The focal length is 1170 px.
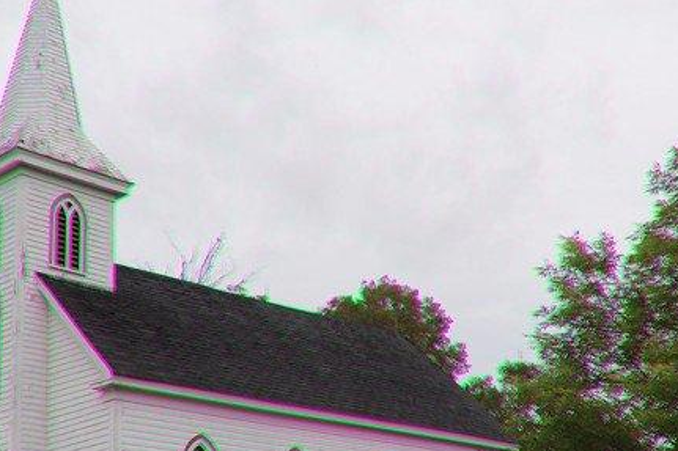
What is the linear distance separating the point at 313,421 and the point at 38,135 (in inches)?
327

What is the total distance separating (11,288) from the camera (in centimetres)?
2346

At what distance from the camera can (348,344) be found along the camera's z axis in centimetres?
3015

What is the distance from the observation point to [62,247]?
2439 cm

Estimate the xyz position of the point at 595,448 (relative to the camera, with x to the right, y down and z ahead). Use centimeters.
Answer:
(292, 254, 1320)

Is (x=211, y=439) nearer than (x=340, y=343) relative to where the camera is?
Yes

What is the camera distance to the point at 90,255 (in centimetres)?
2475

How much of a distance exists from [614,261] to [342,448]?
12193mm

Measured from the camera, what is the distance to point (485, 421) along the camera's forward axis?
30166 mm

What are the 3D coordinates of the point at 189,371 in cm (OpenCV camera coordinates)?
(-292, 286, 2283)

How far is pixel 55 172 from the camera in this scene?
2422 cm

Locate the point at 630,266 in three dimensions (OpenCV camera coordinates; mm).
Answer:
(3476, 495, 13990)

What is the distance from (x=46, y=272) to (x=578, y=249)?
42.2ft

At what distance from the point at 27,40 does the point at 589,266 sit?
16876 millimetres

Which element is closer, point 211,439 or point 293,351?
point 211,439

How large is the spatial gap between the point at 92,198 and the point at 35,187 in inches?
53.4

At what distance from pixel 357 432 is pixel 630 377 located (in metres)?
13.8

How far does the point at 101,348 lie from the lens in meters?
21.5

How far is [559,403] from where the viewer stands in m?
13.1

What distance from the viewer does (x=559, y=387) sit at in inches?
527
